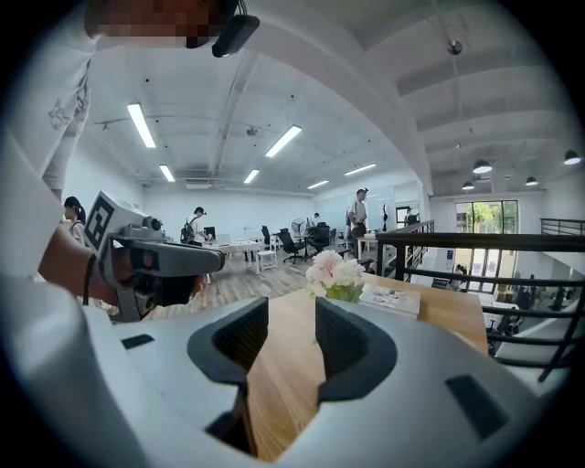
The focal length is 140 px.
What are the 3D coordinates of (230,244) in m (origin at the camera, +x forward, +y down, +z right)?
(2.877, 0.259, -1.361)

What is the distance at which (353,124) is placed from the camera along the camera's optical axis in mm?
2944

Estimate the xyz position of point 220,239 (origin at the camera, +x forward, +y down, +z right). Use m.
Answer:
(2.786, 0.136, -1.556)

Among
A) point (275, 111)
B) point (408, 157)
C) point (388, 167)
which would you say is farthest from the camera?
point (388, 167)

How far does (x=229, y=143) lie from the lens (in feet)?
10.735

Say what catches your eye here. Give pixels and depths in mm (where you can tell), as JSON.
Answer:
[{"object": "flowers", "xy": [336, 271], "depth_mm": 246}, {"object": "black railing", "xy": [474, 246]}, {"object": "flat booklet", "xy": [392, 297], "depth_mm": 463}]

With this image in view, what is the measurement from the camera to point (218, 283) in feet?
8.428

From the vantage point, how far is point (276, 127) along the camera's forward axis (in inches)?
116.16

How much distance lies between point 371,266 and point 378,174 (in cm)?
485.2

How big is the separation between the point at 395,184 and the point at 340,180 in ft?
7.698

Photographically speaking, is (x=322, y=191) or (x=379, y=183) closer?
(x=379, y=183)

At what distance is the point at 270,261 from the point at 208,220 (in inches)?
118.39

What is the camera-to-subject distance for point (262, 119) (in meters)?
2.589

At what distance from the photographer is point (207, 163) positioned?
389.3 centimetres

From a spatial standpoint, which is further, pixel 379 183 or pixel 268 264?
pixel 379 183

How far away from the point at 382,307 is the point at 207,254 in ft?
1.893

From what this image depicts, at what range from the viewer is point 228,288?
238.2cm

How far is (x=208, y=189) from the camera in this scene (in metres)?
4.784
